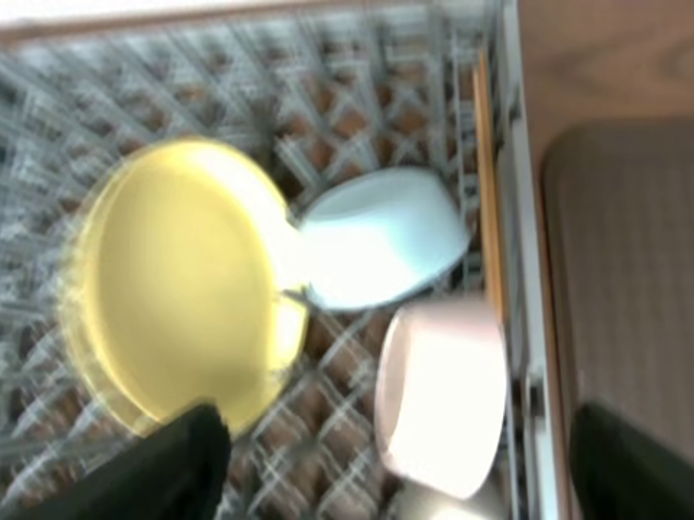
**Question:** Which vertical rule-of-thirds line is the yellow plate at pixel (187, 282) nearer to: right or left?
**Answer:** left

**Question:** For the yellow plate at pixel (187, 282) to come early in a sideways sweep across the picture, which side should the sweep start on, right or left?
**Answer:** left

